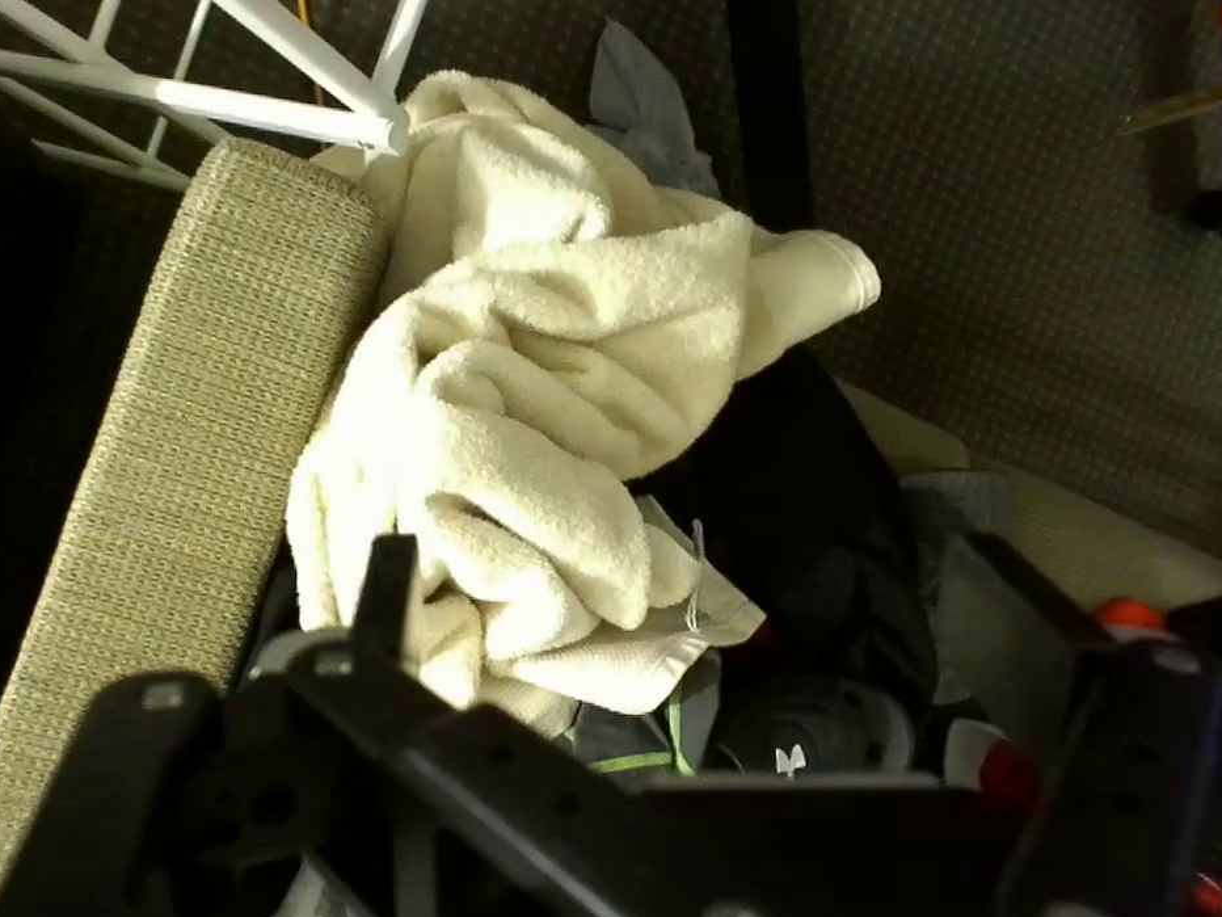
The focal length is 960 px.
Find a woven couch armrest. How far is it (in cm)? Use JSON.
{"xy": [172, 421], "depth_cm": 48.6}
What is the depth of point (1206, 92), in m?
1.329
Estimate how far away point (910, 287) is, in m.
1.326
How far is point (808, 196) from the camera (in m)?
1.194
